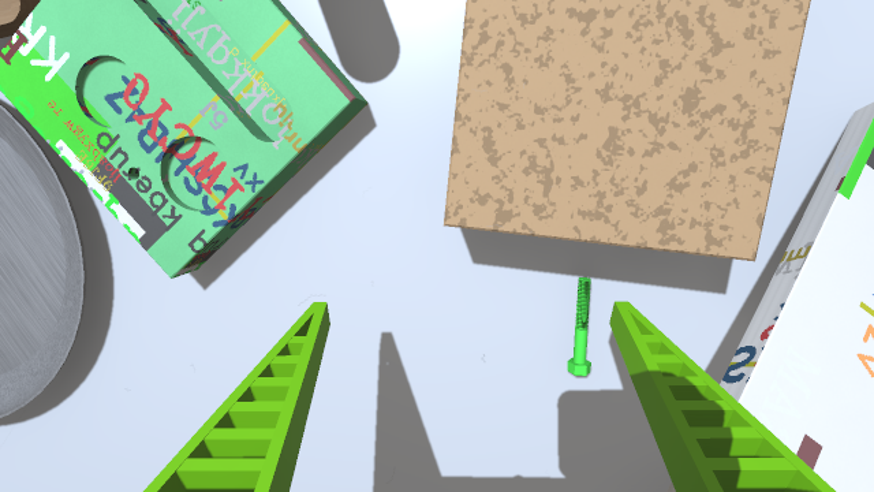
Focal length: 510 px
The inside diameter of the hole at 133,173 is 0.5cm.
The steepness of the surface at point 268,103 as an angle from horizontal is 0°.
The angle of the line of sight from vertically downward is 12°.
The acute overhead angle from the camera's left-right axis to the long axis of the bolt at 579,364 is 89°.
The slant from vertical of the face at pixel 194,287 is 90°.
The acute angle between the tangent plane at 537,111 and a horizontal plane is 0°.
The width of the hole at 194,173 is 2.8cm.
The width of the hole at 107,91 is 2.6cm.
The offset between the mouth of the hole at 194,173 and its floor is 0.4cm.
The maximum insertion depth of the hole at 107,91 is 0.3cm.
